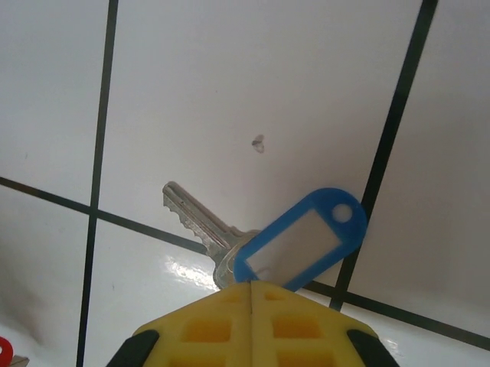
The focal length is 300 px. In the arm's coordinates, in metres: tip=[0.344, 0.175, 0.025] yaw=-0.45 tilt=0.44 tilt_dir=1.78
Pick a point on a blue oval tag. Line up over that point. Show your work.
Blue oval tag: pixel (302, 245)
Going straight down, the gripper lands at: (261, 280)
Offset right in the picture ≈ 0.014 m
Offset up in the picture ≈ 0.013 m
Picture right, in the arm's axes = (cos(yaw), sin(yaw)) = (cos(-0.45), sin(-0.45)) = (0.900, -0.435)
Picture up, in the arm's axes = (-sin(yaw), cos(yaw)) = (0.435, 0.900)
Move = offset right · picture right + offset up · picture up = 0.014 · (0.900, -0.435) + 0.013 · (0.435, 0.900) = (0.018, 0.006) m
Goal = tip + move = (0.344, 0.175) + (0.018, 0.006) = (0.362, 0.181) m
Length of the move = √(0.018² + 0.006²) = 0.019 m
Lined up to begin with (within 0.02 m)? 0.019 < 0.02, so yes
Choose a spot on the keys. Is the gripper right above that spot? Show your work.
Keys: pixel (200, 223)
Going straight down, the gripper lands at: (261, 280)
Offset right in the picture ≈ -0.023 m
Offset up in the picture ≈ 0.019 m
Picture right, in the arm's axes = (cos(yaw), sin(yaw)) = (cos(-0.45), sin(-0.45)) = (0.900, -0.435)
Picture up, in the arm's axes = (-sin(yaw), cos(yaw)) = (0.435, 0.900)
Move = offset right · picture right + offset up · picture up = -0.023 · (0.900, -0.435) + 0.019 · (0.435, 0.900) = (-0.012, 0.027) m
Goal = tip + move = (0.344, 0.175) + (-0.012, 0.027) = (0.332, 0.202) m
Length of the move = √((-0.012)² + 0.027²) = 0.030 m
Lined up (within 0.02 m)? 0.030 ≥ 0.02, so no
